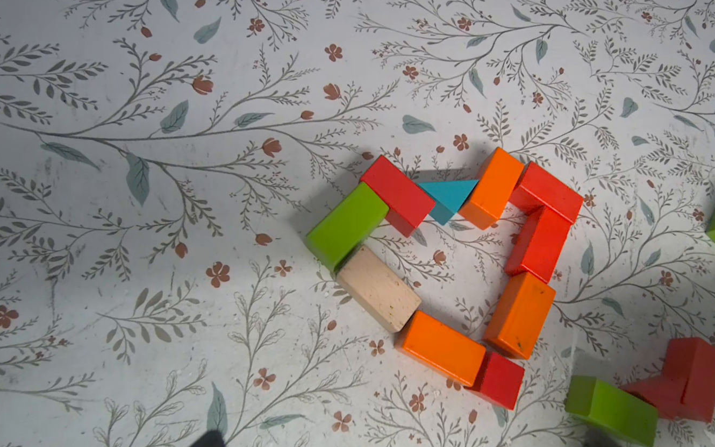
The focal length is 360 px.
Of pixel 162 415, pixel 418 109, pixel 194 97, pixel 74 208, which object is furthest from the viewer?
pixel 418 109

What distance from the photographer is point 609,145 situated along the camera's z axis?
1.186 ft

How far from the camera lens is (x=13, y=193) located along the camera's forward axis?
28.2 centimetres

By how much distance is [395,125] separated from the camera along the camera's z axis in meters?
0.336

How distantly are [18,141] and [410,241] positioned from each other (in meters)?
0.294

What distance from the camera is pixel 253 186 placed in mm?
303

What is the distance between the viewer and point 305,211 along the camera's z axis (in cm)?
30.2

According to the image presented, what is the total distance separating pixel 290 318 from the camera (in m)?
0.276

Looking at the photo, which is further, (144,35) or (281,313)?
(144,35)

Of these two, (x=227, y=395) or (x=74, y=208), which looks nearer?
(x=227, y=395)

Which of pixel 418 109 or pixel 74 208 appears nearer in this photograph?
pixel 74 208

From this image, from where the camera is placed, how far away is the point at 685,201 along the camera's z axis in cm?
35.5

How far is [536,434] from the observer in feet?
0.883

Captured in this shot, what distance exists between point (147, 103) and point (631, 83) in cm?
49.4

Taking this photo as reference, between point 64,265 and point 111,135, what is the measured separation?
96mm

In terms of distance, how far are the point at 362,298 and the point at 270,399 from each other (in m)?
0.091

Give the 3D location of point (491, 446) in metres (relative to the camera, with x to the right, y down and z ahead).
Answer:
(0.104, 0.162, 0.263)

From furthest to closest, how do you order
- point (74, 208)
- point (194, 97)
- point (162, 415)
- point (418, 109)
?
point (418, 109), point (194, 97), point (74, 208), point (162, 415)

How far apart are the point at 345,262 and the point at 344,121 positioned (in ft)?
0.403

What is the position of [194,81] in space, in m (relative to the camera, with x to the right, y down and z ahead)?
(-0.132, -0.109, 0.324)

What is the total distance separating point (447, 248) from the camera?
30.7 cm

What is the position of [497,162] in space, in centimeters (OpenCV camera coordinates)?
(12.2, -4.9, 30.4)

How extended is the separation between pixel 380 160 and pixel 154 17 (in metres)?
0.225
